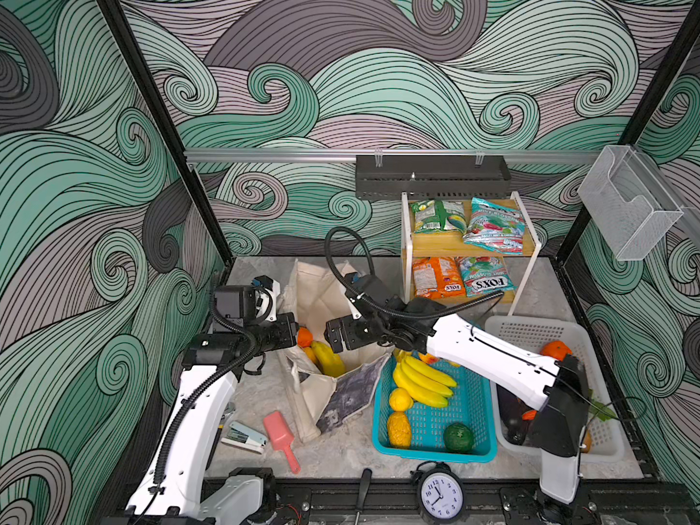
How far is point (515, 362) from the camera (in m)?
0.48
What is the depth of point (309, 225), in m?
1.18
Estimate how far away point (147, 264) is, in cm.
85.5
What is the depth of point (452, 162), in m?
0.96
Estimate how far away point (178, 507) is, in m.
0.38
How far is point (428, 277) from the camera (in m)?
0.93
